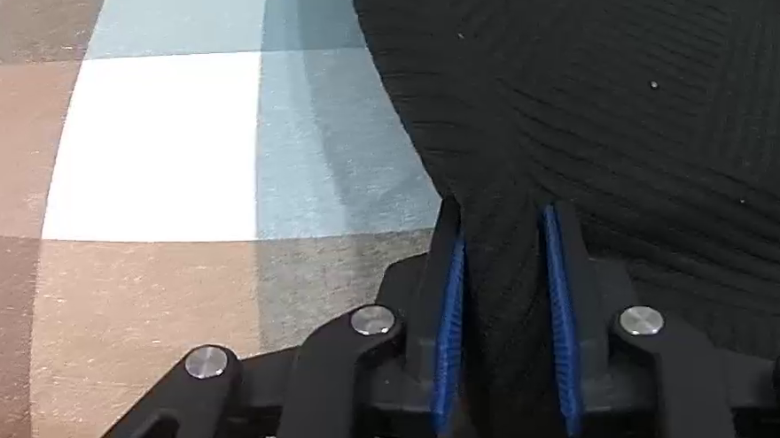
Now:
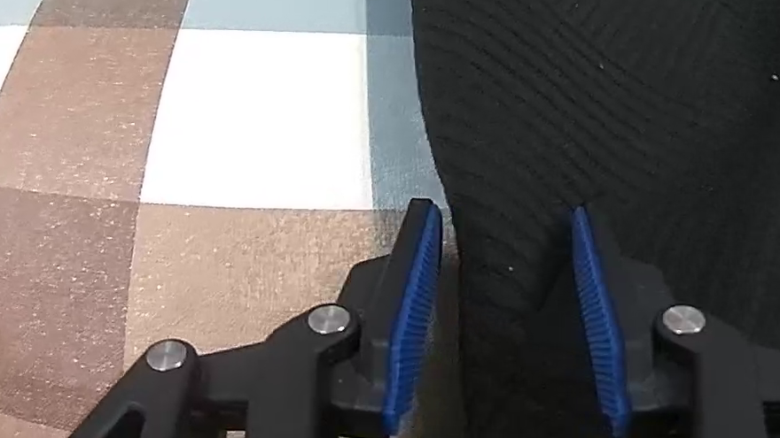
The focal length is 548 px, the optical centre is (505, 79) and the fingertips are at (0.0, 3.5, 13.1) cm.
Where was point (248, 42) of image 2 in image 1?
[149, 69]
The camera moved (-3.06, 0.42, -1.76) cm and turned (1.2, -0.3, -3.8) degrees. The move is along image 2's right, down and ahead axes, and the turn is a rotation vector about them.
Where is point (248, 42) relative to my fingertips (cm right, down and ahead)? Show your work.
In image 1: (149, 69)
Lens distortion: too large to triangulate
Estimated depth ~ 17.2 cm
Right of the camera ~ -8.8 cm
Down from the camera ~ -1.3 cm
From the fingertips = (right, down, depth) - fingertips = (-8.8, -1.3, 17.2) - (0.0, 3.5, 13.1) = (-8.8, -4.8, 4.1) cm
Between the fingers? no
